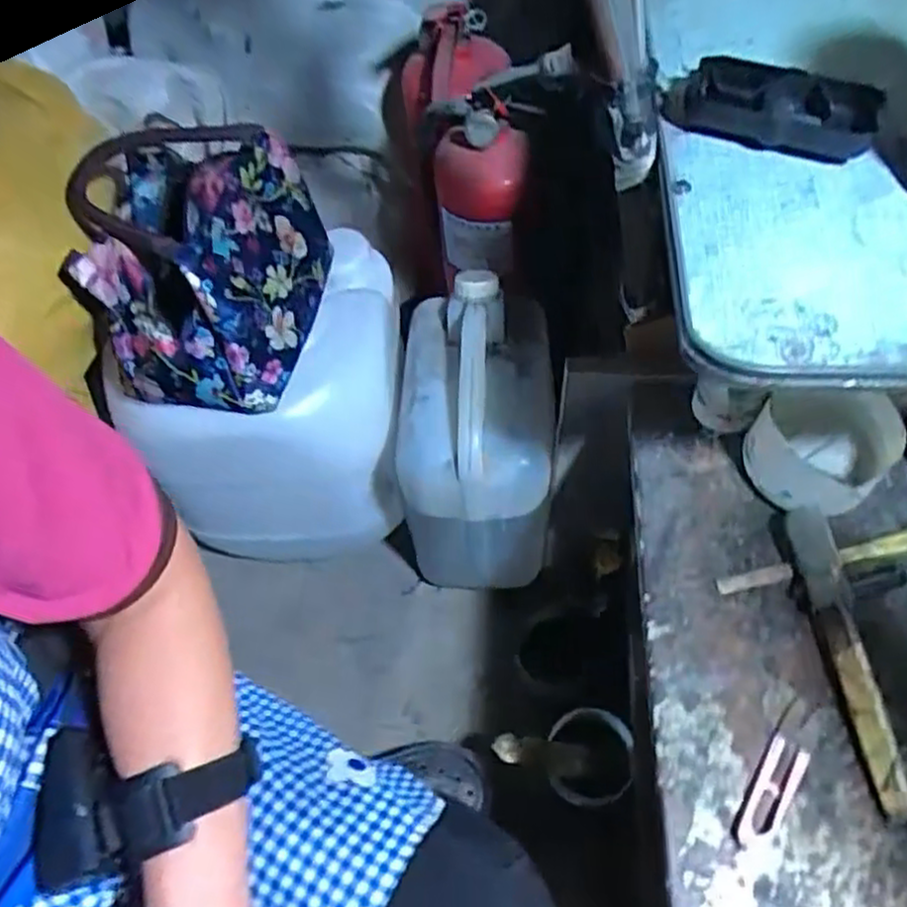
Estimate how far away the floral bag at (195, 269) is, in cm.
68.4
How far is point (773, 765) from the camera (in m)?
0.458
